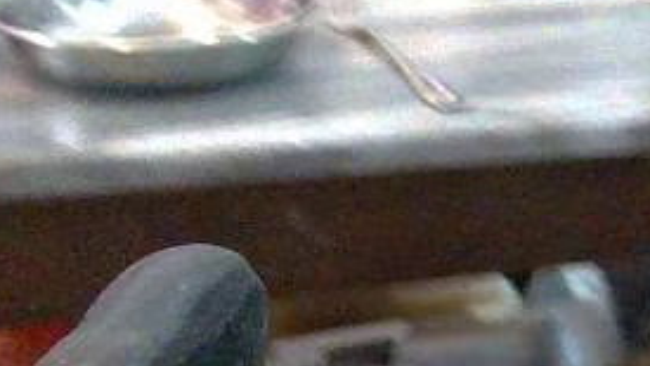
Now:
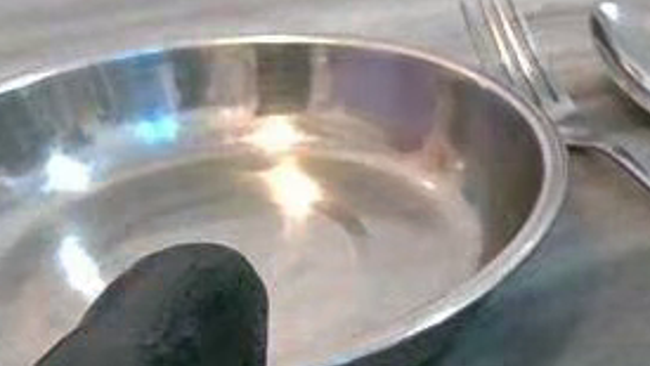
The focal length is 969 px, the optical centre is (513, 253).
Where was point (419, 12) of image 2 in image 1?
out of view
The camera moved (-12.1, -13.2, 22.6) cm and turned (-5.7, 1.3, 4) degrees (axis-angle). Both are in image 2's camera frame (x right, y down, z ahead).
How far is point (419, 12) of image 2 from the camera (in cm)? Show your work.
Same point in image 1: out of view, so can't triangulate
Depth ≈ 37.9 cm
